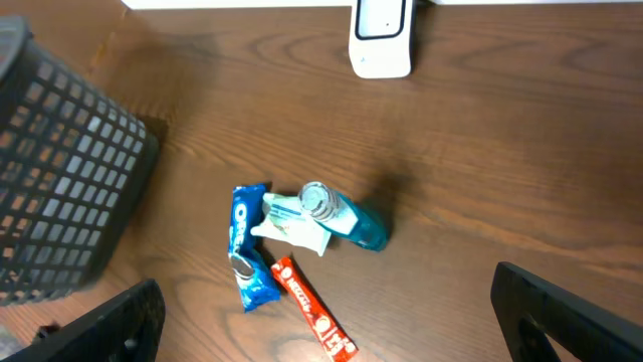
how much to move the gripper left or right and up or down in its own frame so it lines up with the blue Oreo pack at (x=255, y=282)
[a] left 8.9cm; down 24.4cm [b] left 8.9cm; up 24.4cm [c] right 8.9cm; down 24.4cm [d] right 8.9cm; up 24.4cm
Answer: a
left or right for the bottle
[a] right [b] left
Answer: a
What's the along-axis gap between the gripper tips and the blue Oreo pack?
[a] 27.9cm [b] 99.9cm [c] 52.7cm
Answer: a
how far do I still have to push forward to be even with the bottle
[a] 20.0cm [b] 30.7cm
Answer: a
